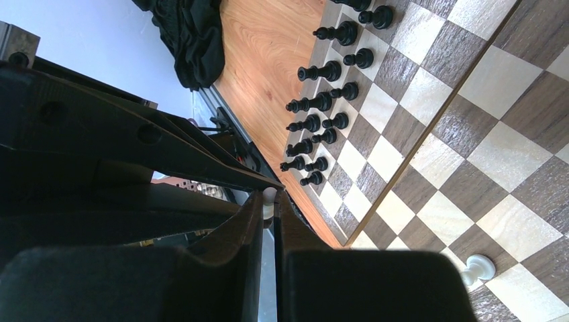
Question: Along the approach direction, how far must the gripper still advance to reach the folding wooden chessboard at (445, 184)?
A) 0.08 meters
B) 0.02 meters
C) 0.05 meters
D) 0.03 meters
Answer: D) 0.03 meters

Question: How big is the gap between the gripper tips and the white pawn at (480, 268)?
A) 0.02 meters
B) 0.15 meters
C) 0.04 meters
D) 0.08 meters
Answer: B) 0.15 meters

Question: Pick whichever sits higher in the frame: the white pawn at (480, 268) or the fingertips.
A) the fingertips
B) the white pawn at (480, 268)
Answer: A) the fingertips

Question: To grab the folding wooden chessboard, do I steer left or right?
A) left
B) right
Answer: B) right

